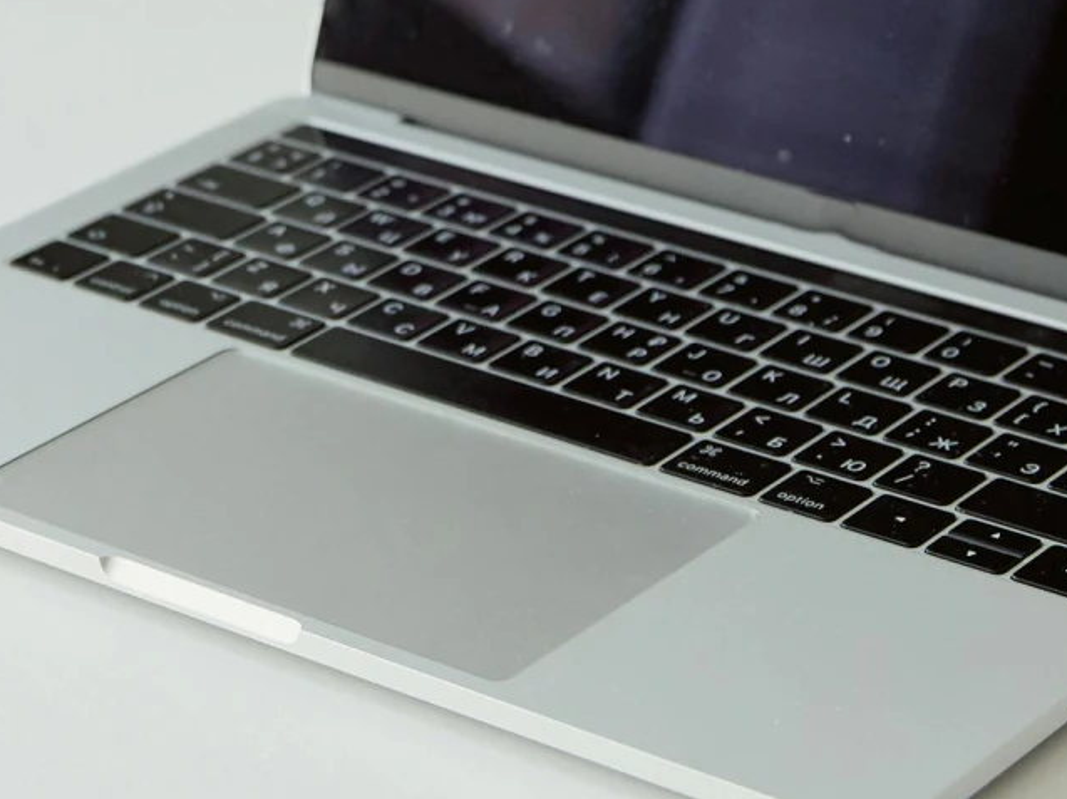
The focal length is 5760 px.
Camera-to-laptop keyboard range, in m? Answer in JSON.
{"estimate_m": 1.21}
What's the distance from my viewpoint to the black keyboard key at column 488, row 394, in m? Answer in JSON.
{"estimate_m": 1.20}
